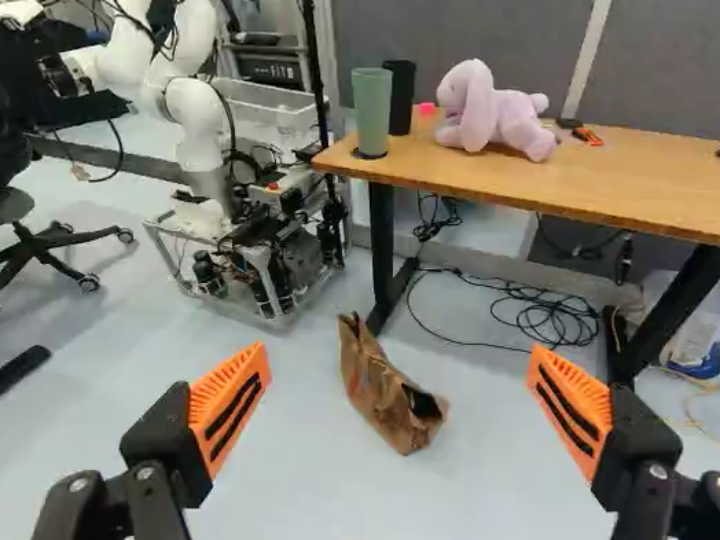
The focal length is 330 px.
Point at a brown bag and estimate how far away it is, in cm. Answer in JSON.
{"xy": [395, 392], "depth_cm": 81.7}
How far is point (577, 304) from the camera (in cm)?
141.2
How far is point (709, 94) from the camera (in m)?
0.89
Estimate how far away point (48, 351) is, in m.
1.20
